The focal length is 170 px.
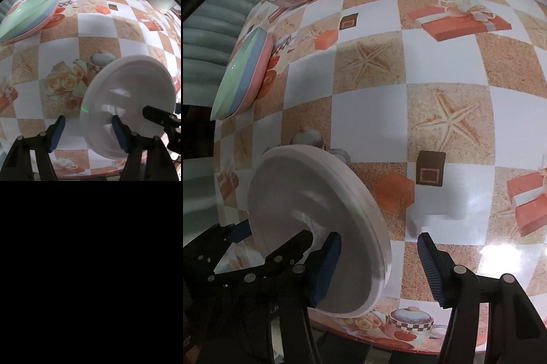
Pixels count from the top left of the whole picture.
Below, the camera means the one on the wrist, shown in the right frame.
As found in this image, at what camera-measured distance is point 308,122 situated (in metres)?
0.149

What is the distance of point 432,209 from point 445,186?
0.062 feet

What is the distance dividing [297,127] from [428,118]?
120 mm

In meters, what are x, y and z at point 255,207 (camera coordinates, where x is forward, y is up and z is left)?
(0.131, -0.021, 0.099)

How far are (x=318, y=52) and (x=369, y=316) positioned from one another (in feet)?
0.951

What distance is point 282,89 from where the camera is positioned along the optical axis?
161mm

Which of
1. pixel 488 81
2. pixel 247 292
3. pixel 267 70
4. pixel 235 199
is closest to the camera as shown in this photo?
pixel 247 292

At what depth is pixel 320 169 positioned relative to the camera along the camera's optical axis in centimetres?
8.7

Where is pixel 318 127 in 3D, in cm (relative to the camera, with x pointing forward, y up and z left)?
(14.6, 4.8, 4.1)

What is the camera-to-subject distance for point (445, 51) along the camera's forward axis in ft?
0.317

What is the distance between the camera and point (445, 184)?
11.1 cm

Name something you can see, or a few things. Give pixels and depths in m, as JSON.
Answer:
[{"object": "table", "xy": [371, 123], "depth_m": 0.127}]

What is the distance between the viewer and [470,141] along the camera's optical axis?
0.101 meters

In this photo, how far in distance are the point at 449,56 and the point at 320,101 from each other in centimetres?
11.7

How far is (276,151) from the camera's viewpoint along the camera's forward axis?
9.6 centimetres

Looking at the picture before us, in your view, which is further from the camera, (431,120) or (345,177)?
(431,120)

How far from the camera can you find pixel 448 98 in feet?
0.337

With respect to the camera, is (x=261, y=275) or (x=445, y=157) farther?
(x=445, y=157)
